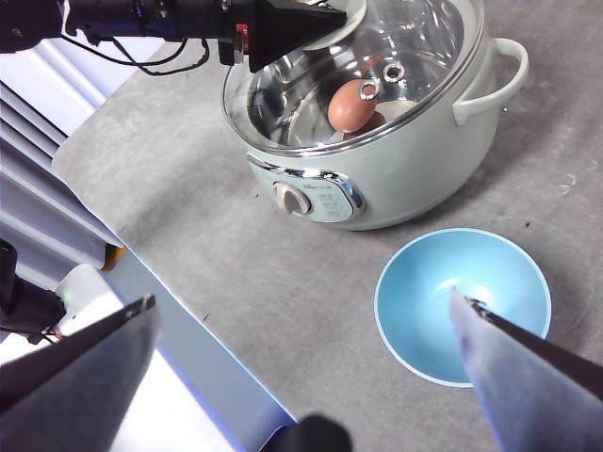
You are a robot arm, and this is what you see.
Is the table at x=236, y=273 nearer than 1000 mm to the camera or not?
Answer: Yes.
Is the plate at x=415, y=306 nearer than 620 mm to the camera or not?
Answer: Yes.
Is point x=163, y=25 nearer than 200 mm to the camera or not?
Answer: No.
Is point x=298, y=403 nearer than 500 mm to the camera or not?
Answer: Yes.
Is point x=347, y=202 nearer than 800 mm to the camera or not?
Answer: Yes.
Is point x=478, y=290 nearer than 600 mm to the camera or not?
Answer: Yes.
